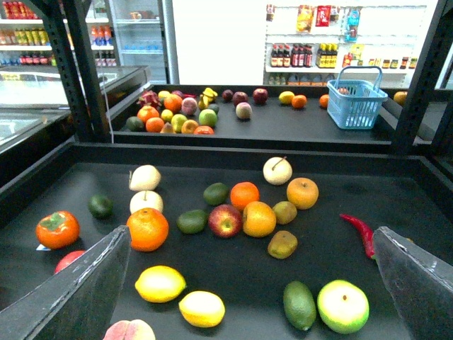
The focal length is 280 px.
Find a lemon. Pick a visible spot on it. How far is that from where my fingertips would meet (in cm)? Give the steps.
Where the fingertips would meet: pixel (248, 236), depth ≈ 10.0 cm
Lemon: pixel (159, 283), depth ≈ 53.1 cm
Forward = object depth - fingertip depth = 53.1 - 10.0 = 43.1 cm
Right of the fingertips ≈ -13.4 cm
Down from the fingertips ≈ 18.6 cm
Straight-line distance = √(forward² + right² + down²) = √(43.1² + (-13.4)² + 18.6²) = 48.8 cm
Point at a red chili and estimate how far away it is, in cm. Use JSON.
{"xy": [365, 231], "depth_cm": 67.2}
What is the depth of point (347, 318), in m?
0.468
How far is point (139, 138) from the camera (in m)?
1.050
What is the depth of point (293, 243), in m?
0.636
